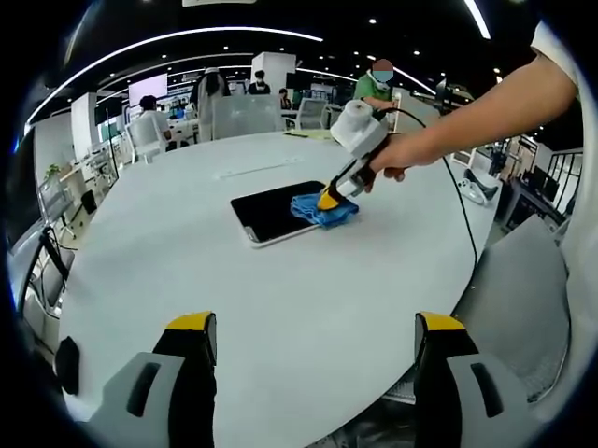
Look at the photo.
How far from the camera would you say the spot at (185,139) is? ~216.5 cm
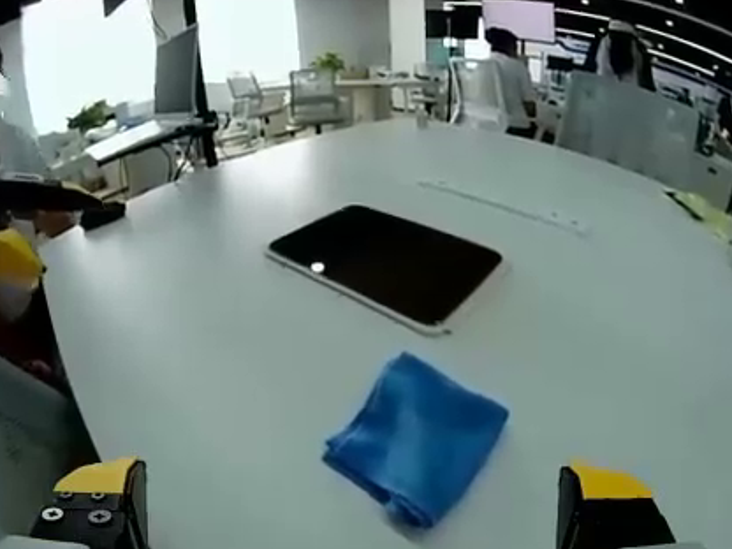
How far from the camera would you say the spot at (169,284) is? ~37.9 cm
